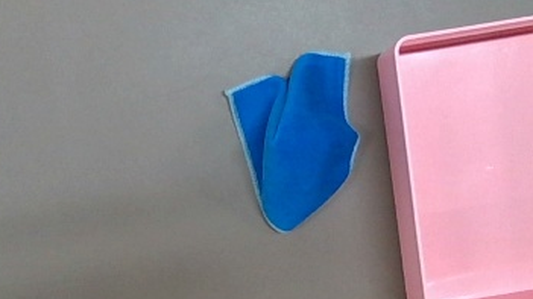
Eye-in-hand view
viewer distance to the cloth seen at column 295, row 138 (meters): 0.62
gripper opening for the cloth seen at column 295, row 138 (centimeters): 12
